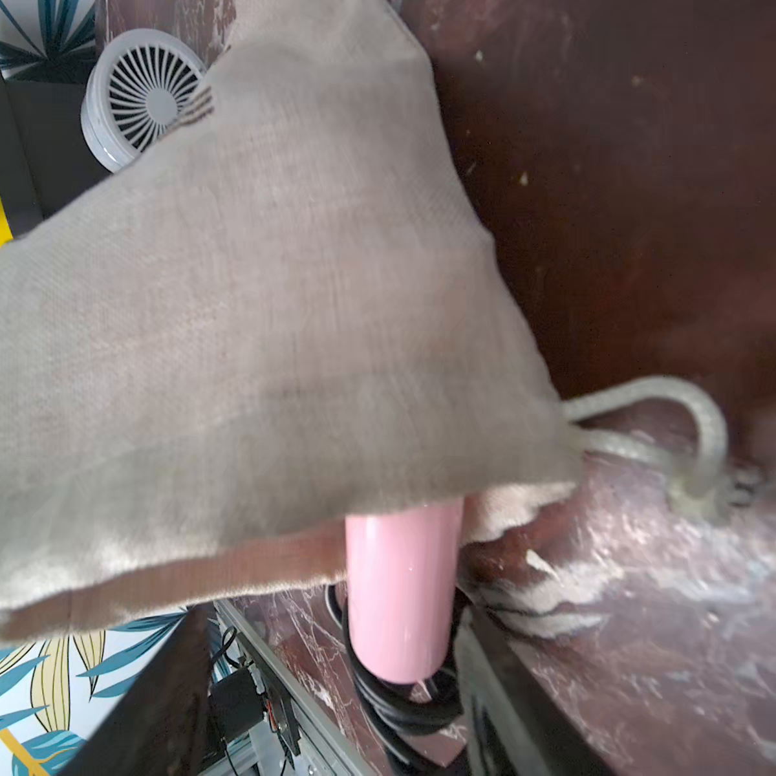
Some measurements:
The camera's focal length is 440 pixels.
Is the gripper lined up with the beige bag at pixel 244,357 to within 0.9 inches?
no
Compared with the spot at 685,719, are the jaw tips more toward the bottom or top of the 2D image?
top
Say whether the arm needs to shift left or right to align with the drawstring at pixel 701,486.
right
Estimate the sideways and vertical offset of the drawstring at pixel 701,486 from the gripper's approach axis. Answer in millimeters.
82 right, 25 up
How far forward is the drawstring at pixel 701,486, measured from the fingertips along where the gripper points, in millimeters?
15
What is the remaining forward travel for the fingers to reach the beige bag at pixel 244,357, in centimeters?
1.5
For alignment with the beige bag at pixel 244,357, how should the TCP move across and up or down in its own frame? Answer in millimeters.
17 left, 54 up
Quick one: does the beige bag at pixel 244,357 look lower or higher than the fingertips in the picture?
higher
